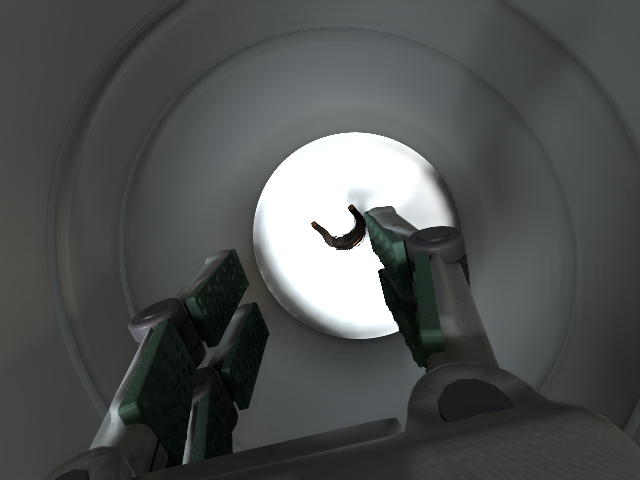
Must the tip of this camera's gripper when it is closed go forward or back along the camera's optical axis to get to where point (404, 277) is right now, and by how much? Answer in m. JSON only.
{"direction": "back", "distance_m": 0.035}

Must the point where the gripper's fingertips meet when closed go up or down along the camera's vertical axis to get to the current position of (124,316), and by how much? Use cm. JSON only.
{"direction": "down", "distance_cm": 2.3}

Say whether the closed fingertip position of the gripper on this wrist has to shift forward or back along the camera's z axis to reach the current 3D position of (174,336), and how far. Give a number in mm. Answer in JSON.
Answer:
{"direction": "back", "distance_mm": 46}

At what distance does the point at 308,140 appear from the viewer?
27.4cm

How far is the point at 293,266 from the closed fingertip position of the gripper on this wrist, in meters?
0.177

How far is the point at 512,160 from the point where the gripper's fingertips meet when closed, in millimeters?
115

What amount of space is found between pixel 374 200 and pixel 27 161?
0.759 feet

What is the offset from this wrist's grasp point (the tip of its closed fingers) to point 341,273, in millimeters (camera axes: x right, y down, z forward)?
(25, 11, 163)

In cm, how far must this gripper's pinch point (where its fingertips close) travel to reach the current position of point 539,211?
11.3

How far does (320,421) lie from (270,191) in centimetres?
20.8

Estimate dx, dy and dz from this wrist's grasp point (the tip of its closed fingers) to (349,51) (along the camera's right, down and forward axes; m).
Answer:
(0.018, -0.118, 0.017)

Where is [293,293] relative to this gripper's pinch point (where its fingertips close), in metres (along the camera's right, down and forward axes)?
(-0.025, 0.034, 0.179)

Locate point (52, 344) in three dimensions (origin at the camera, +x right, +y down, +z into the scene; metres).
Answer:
(-0.132, 0.052, 0.142)

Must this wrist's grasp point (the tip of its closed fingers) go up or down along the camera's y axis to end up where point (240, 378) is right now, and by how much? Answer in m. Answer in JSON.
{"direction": "down", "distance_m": 0.029}

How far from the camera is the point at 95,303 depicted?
0.532 feet

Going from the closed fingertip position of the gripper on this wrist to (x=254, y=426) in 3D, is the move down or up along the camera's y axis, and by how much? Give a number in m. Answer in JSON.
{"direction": "down", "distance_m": 0.100}

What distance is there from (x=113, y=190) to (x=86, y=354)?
0.090 metres

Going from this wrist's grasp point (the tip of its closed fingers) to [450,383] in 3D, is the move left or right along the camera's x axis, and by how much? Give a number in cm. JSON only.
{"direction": "right", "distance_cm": 2.0}

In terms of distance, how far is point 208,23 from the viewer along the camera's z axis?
12.2 cm

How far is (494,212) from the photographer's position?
7.21 inches
